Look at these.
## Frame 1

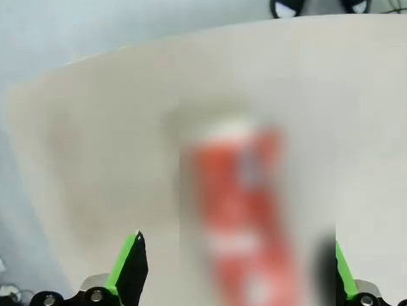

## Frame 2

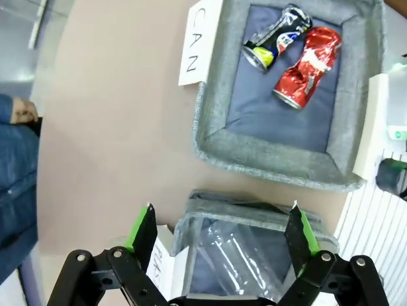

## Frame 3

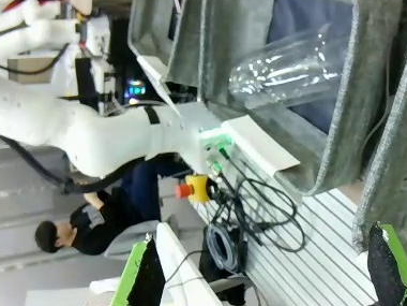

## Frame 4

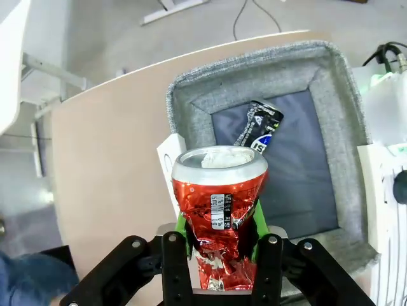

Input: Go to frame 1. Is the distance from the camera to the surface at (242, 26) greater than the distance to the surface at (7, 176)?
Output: No
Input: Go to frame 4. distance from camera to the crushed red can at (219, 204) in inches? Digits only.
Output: 4.0
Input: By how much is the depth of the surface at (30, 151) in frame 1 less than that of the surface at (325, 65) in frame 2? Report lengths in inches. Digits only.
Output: 4.3
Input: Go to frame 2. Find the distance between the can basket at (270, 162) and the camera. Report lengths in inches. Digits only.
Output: 12.9
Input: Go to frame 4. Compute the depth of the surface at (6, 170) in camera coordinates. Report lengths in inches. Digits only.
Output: 52.7
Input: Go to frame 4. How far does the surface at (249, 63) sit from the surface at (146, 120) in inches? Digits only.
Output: 8.1
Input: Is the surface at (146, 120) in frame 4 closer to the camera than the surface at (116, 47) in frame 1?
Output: Yes
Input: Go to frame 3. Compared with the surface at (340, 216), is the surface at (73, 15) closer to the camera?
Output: No
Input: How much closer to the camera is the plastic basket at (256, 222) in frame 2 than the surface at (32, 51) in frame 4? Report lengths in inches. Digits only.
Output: 37.9
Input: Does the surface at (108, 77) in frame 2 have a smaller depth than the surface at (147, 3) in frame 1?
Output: Yes
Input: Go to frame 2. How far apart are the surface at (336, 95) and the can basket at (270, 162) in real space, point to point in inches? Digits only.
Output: 6.0
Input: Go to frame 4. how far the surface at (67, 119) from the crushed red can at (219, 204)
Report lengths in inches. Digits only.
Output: 18.3
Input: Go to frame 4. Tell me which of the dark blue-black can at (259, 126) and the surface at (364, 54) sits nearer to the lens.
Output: dark blue-black can at (259, 126)
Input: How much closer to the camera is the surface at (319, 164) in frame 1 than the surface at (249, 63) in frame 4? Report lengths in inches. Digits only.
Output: 2.5
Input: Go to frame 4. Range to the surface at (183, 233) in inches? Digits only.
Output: 4.5
